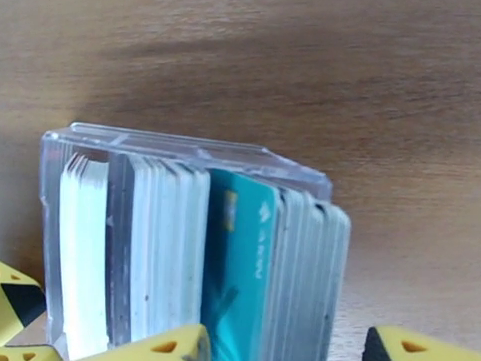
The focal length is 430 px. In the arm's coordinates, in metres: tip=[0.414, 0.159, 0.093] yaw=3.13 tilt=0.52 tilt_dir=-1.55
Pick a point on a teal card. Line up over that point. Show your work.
Teal card: pixel (245, 271)
Where the gripper would land: (313, 320)
Gap right in the picture: about -0.016 m
Gap up in the picture: about 0.013 m
Picture right, in the arm's axes = (cos(yaw), sin(yaw)) = (cos(3.13), sin(3.13)) = (-1.000, 0.012)
Picture up, in the arm's axes = (-sin(yaw), cos(yaw)) = (-0.012, -1.000)
Move = gap right * picture right + gap up * picture up = -0.016 * (-1.000, 0.012) + 0.013 * (-0.012, -1.000) = (0.016, -0.013) m
Goal = tip + move = (0.414, 0.159) + (0.016, -0.013) = (0.430, 0.146) m
Length of the move = sqrt(0.016^2 + (-0.013)^2) = 0.021 m
Already lined up (within 0.02 m)? 0.021 >= 0.02, so no
